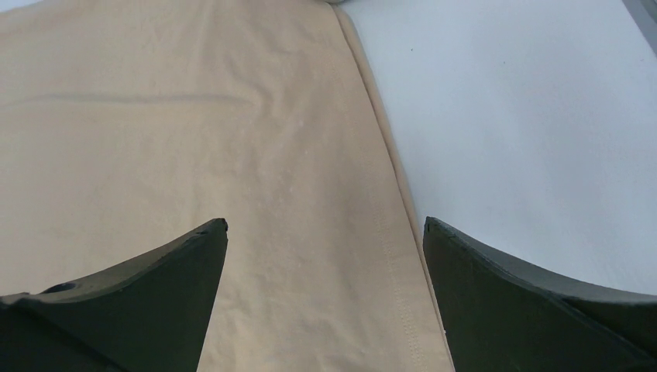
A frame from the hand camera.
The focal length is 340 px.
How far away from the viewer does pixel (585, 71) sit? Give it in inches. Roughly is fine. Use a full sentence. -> In this image, the depth of pixel (585, 71) is roughly 9 inches.
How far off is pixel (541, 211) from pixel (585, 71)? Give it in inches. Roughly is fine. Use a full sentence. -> The actual distance between pixel (585, 71) and pixel (541, 211) is close to 4 inches.
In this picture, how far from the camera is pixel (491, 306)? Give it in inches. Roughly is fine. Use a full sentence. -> The distance from the camera to pixel (491, 306) is 3 inches.
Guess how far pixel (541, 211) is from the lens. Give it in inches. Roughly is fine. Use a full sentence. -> Pixel (541, 211) appears at a camera distance of 9 inches.
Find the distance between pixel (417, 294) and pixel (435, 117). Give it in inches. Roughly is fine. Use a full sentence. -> A string stretched from pixel (417, 294) to pixel (435, 117) would measure 5 inches.
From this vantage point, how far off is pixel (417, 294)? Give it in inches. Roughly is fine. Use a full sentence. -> The camera is separated from pixel (417, 294) by 9 inches.
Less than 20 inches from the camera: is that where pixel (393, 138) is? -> Yep.
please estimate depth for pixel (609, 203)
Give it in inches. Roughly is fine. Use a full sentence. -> Relative to the camera, pixel (609, 203) sits at a depth of 8 inches.
